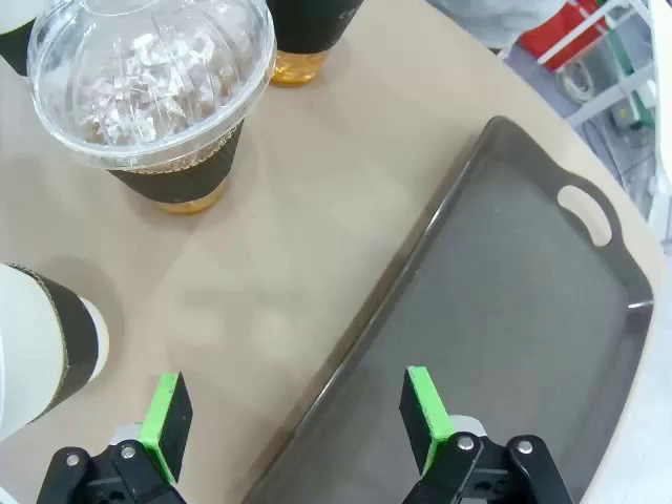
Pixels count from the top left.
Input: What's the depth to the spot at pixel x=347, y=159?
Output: The depth is 27.6 cm.
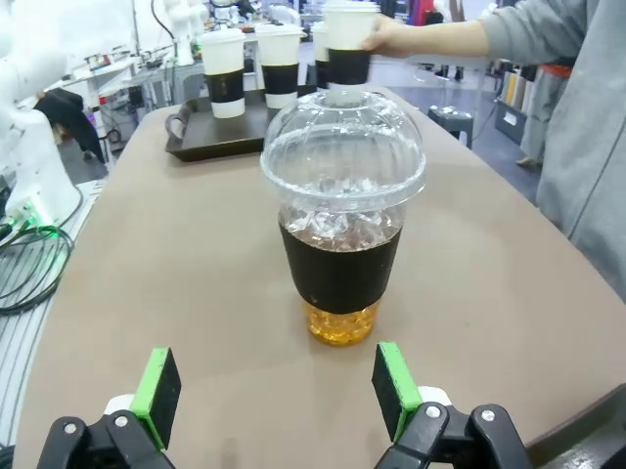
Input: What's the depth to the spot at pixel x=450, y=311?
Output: The depth is 28.6 cm.
